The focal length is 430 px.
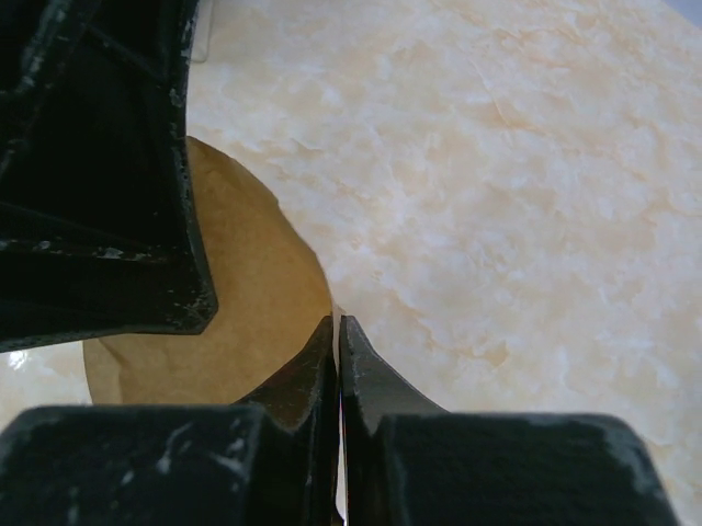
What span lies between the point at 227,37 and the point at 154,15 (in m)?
0.328

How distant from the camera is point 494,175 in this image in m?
0.360

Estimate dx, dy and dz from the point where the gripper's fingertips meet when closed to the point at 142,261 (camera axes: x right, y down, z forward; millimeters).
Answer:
(-49, -21, -41)

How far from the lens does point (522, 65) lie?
0.397 metres

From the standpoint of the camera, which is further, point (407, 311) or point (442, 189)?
point (442, 189)

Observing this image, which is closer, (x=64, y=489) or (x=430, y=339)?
(x=64, y=489)

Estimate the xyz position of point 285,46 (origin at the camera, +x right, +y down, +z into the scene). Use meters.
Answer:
(-0.055, -0.187, 0.363)

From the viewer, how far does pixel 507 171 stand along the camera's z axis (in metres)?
0.364

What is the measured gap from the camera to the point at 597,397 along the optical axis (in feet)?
1.060

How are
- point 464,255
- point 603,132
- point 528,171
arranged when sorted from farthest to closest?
point 603,132 > point 528,171 > point 464,255

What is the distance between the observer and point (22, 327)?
0.090 metres

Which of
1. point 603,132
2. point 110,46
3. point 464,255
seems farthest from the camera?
point 603,132

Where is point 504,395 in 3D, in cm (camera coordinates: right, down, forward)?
(11.2, 9.4, 31.3)

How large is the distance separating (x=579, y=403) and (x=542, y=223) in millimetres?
144

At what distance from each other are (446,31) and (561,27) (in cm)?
12.0

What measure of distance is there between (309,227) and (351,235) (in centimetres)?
3.2

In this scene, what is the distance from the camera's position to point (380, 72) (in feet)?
1.216

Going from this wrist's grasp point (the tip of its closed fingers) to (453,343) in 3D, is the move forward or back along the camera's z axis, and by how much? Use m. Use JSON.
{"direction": "forward", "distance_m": 0.169}

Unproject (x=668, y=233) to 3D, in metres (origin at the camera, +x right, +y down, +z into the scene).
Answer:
(0.278, -0.029, 0.372)

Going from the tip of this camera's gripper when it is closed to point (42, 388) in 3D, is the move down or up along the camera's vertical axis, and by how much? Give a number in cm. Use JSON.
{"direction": "down", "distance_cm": 5.7}

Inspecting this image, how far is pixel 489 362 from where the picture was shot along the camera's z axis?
31.8 centimetres

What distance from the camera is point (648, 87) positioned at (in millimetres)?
413

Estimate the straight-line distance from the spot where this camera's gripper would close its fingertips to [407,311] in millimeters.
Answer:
176

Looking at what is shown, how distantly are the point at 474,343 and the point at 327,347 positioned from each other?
9.24 inches

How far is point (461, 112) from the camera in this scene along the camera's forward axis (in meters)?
0.372

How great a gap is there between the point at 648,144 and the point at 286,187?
336mm

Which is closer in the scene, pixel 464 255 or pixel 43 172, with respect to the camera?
pixel 43 172
